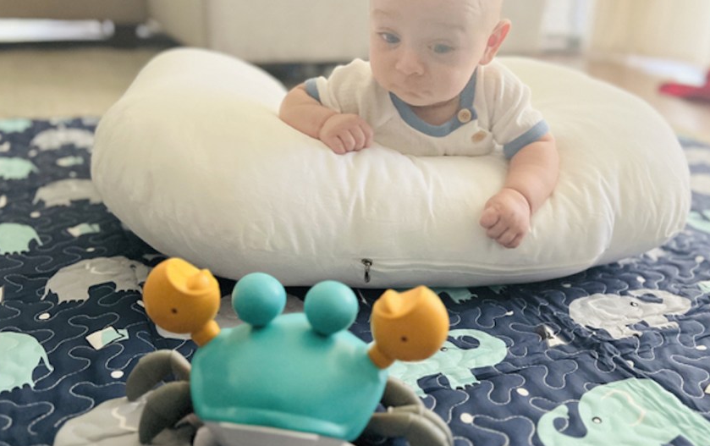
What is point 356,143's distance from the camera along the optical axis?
0.92m

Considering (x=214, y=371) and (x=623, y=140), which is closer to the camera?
(x=214, y=371)

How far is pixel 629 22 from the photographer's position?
3.07 metres

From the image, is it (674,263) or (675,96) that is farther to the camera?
(675,96)

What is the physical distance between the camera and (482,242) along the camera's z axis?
2.92 ft

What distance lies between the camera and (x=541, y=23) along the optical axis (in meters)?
2.65

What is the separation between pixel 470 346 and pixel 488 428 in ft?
0.49

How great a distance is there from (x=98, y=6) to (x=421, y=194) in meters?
2.24

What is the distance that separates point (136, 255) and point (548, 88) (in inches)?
28.8

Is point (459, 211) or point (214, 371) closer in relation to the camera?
point (214, 371)

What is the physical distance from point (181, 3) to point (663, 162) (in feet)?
6.01

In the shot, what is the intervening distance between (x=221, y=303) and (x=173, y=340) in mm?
91

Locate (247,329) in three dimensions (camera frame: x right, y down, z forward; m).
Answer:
(-0.09, 0.09, 0.60)

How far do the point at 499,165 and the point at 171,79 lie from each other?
0.53 metres

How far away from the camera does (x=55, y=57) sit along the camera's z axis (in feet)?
8.45

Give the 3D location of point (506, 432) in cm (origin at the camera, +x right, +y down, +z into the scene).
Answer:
(15, 20, 67)

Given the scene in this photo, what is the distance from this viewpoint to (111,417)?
668mm

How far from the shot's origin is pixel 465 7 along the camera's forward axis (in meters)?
0.81

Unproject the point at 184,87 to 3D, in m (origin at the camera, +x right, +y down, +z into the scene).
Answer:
(-0.25, -0.20, 1.05)

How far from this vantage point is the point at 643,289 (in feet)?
3.20

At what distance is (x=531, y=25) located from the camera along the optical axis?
8.66 ft

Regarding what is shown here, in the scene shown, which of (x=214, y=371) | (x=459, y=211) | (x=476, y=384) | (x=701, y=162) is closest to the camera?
(x=214, y=371)

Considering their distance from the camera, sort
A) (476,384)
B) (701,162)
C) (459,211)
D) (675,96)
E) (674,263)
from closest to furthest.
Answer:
(476,384)
(459,211)
(674,263)
(701,162)
(675,96)
